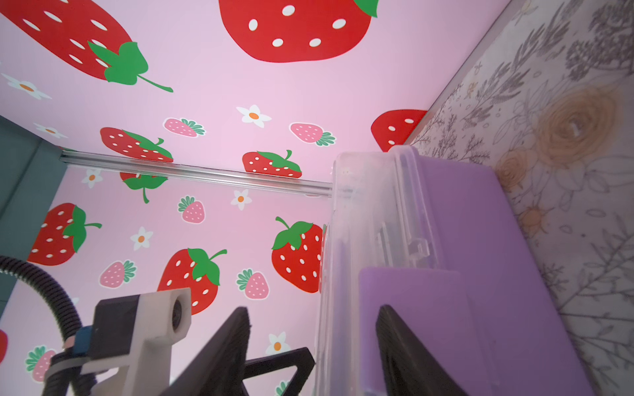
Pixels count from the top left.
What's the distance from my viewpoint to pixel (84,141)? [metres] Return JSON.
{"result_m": 0.619}
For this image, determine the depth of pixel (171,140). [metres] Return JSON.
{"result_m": 0.553}
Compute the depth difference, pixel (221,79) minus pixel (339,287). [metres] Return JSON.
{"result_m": 0.224}
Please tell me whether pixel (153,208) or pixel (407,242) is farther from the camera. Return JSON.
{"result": "pixel (153,208)"}
